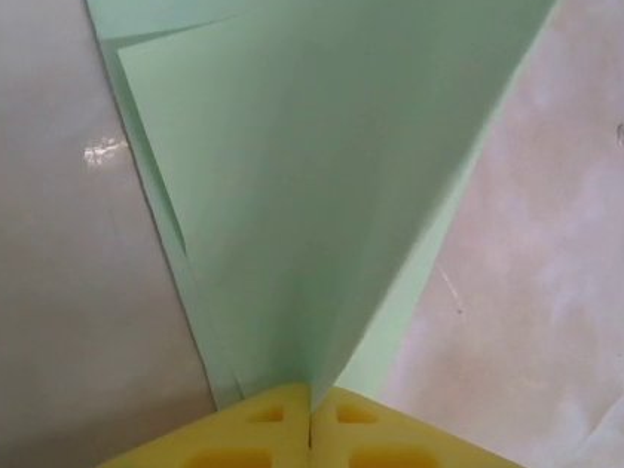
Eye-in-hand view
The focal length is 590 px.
Is the pale green sheet at (332, 94) nearer the camera than the spot at (544, 226) is? Answer in JSON. Answer: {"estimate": true}
Need to know if the spot at (284, 369) is further from the camera than the spot at (8, 63). Answer in JSON. Answer: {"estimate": true}
Compute the depth of the spot at (229, 300) in camera coordinates. (Unit: m) Answer in JSON. Answer: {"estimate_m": 0.091}
What's the distance to the spot at (61, 251) from the camera position? (Unit: m) Answer in JSON. Answer: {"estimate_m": 0.077}
